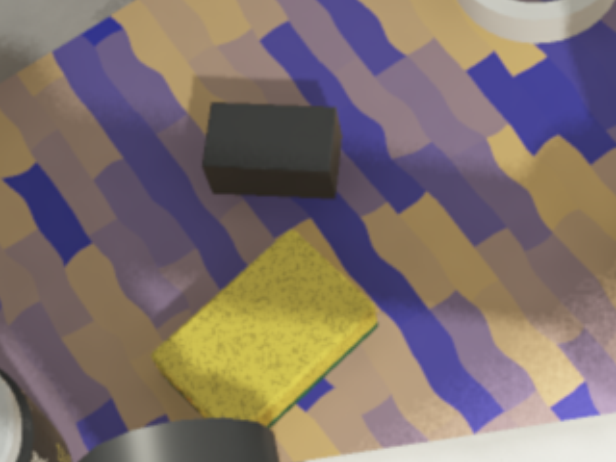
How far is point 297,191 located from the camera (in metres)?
0.832

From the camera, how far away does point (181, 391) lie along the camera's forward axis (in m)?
0.784

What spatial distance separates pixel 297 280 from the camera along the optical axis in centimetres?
79.1

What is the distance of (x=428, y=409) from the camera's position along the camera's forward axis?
2.572 feet

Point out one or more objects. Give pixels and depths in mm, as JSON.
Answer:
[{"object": "sponge", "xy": [266, 335], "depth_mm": 781}]

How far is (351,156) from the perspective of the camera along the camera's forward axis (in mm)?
846

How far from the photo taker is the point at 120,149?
2.834 ft

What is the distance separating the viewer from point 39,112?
879mm
